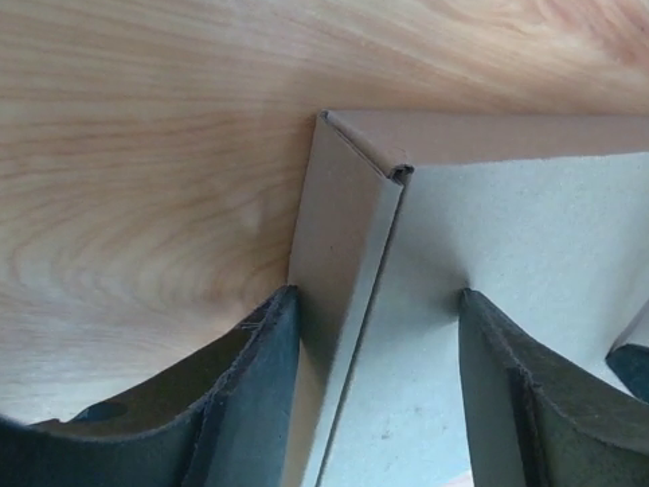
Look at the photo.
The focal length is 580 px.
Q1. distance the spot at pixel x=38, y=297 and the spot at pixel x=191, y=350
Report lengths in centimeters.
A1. 4.2

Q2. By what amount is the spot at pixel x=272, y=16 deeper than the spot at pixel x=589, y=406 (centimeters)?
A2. 3.9

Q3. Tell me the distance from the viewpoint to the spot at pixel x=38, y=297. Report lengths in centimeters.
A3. 12.6

